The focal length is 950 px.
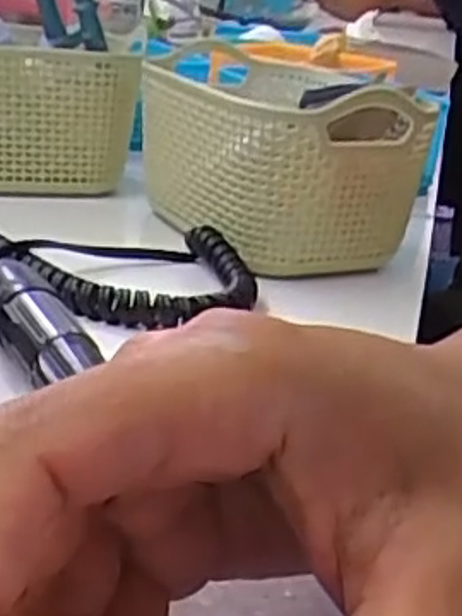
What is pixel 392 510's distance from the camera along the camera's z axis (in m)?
0.16

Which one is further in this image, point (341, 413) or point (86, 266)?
point (86, 266)

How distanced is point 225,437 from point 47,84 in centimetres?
45.2

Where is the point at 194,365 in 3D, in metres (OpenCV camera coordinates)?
(-0.006, 0.009, 0.146)

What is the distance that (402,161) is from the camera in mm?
484

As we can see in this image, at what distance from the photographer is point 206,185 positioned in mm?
498

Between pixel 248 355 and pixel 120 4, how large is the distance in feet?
3.93

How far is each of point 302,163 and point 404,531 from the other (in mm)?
320

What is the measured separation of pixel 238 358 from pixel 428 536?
45mm

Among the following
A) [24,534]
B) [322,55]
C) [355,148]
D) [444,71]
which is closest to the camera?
[24,534]

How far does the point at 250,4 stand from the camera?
1.76m

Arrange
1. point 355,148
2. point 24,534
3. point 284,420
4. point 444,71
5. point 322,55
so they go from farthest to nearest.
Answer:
point 444,71
point 322,55
point 355,148
point 284,420
point 24,534

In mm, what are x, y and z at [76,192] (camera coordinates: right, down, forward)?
(-94, -69, 592)

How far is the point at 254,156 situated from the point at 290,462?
0.32m

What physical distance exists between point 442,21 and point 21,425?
2365 mm

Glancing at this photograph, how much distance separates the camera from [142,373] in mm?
143

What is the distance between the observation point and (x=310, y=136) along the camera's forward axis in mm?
454

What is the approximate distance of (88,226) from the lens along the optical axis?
601 millimetres

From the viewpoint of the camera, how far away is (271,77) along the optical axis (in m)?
0.61

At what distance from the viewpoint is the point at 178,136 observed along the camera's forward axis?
51.5 centimetres

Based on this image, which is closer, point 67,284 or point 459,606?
point 459,606

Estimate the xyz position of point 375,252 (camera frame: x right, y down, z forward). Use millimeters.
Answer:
(74, -28, 501)

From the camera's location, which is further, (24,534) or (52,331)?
(52,331)
